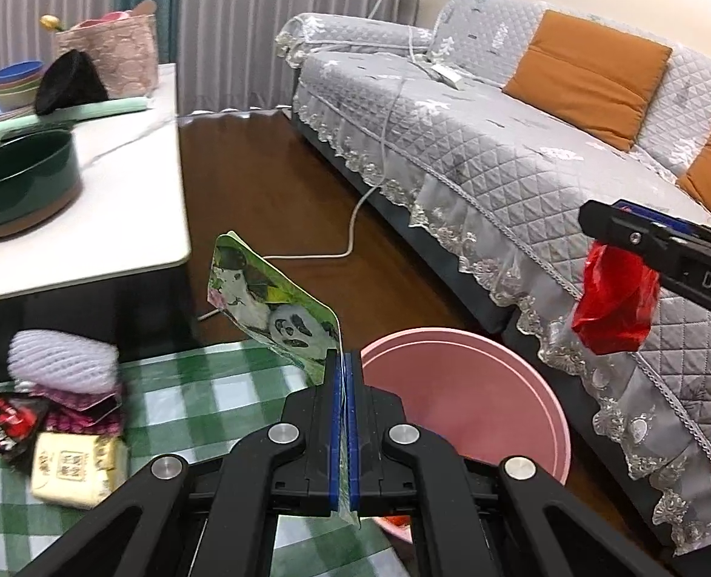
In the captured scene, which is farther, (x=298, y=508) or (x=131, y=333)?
(x=131, y=333)

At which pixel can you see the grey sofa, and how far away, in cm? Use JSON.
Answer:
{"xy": [496, 163], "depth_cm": 60.6}

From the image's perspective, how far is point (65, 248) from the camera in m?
0.23

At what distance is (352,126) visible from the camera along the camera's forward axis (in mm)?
1056

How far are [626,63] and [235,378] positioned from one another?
1227 mm

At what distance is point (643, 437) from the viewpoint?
39.9 cm

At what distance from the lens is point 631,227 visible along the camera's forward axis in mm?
133

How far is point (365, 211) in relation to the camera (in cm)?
114.8

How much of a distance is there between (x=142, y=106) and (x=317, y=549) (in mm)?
681

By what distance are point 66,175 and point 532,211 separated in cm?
63.8

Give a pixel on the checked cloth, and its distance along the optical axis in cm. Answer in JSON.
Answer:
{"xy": [199, 418], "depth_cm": 25.8}

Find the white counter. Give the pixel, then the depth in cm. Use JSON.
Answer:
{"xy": [102, 236], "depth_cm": 24.9}

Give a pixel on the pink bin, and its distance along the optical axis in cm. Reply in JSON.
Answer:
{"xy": [472, 405], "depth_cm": 45.1}

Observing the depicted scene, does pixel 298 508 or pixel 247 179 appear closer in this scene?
pixel 298 508

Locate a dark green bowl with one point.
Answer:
(20, 184)

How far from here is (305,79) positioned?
4.338ft

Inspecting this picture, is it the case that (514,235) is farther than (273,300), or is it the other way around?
(514,235)

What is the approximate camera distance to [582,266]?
49.2 cm

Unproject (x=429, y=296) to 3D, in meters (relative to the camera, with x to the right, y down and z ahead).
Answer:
(0.176, 0.021, 0.880)

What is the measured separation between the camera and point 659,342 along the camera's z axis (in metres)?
0.38

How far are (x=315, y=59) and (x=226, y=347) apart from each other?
1.29m

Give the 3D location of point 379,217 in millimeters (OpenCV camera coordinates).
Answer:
(73, -218, 1128)

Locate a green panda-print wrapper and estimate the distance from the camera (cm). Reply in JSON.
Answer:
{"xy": [278, 312], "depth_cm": 13.0}
